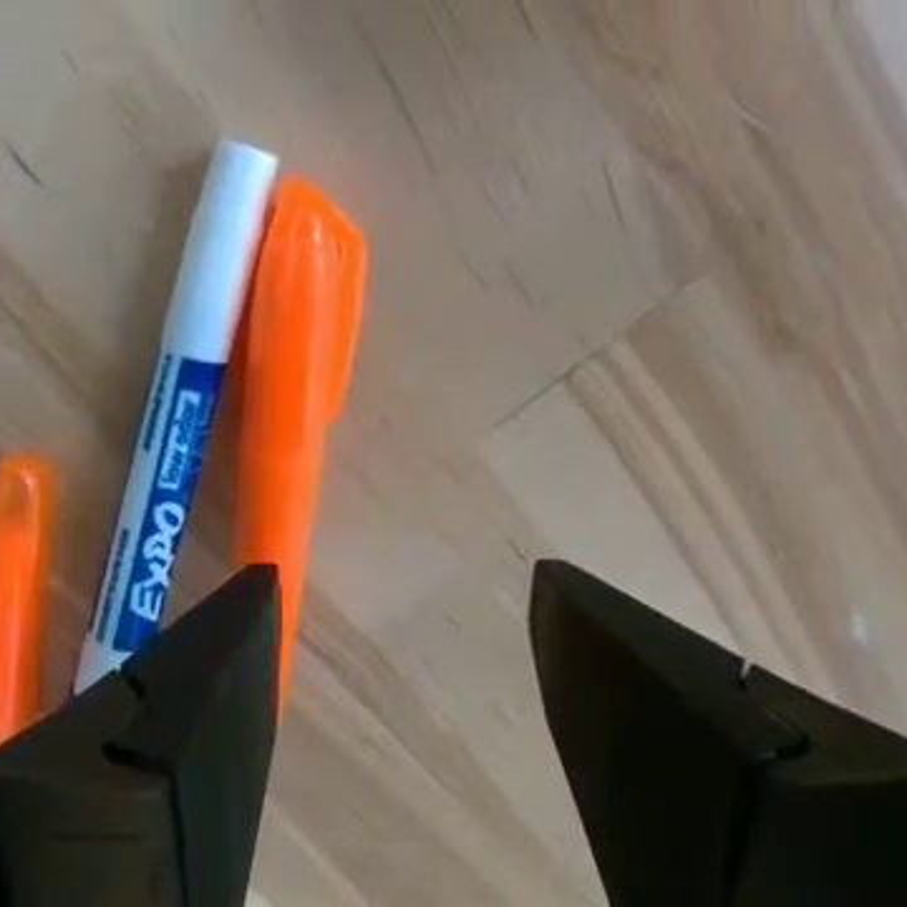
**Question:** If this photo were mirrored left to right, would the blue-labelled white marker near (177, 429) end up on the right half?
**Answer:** yes

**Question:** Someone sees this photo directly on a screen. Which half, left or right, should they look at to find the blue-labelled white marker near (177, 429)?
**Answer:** left

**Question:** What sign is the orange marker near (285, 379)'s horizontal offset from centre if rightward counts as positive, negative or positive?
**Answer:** negative

